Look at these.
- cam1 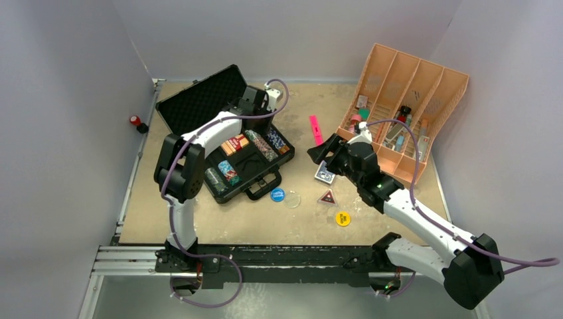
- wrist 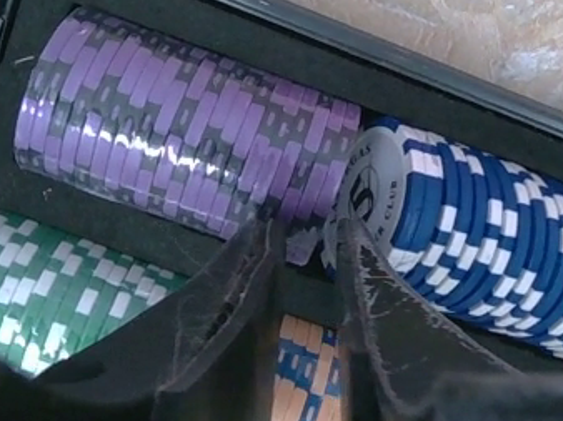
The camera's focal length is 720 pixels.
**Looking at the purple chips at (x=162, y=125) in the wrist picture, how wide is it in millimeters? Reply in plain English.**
Close to 38 mm.

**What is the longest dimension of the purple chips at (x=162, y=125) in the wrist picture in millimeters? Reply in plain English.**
Estimated 67 mm.

